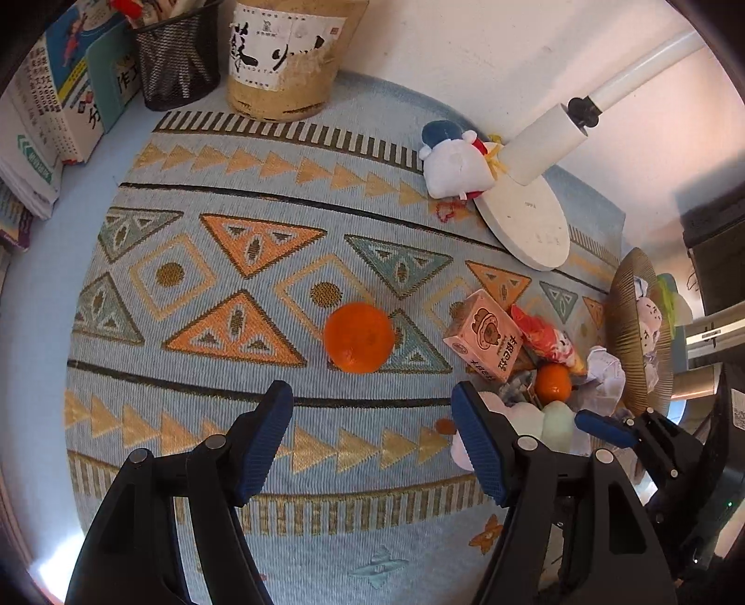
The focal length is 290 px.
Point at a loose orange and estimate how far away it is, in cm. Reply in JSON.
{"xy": [359, 336], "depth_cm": 14.2}
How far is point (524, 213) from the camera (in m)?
0.247
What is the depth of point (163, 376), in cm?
12.8
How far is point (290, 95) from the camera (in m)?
0.167
